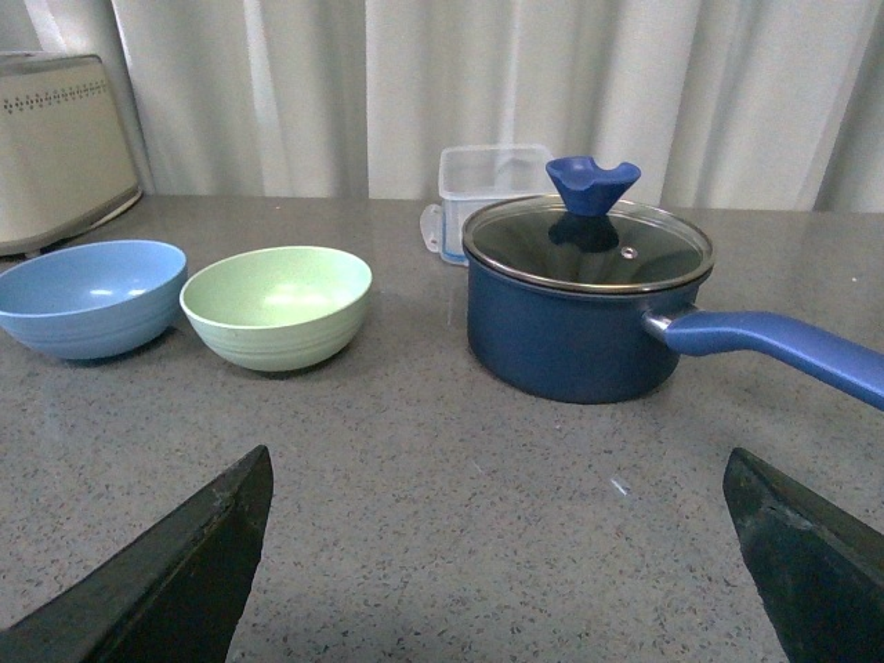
Prompt: My fingers vs the green bowl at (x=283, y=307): how far apart, left to right?
A: right 13.8 cm
B: left 13.8 cm
Response: B

Prompt: If the end effector travels 10 cm straight along where it's pointed, does it stop short of the green bowl?
A: No
B: Yes
Response: B

